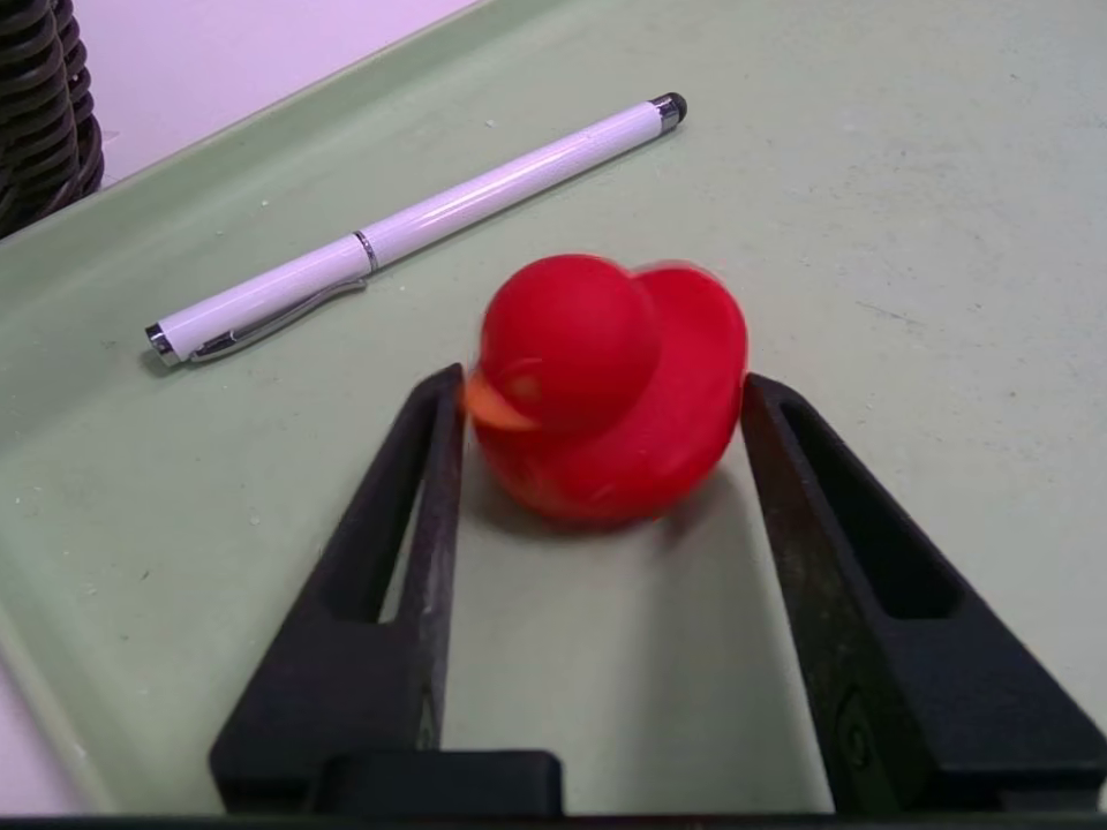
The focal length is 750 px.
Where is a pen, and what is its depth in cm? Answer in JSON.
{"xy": [221, 324], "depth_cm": 15.9}
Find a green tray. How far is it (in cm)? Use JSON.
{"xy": [882, 168], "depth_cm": 18.1}
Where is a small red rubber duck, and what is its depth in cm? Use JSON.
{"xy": [611, 367], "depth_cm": 11.8}
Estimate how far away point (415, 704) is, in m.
0.079
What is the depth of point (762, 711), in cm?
13.1
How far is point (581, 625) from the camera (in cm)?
13.9
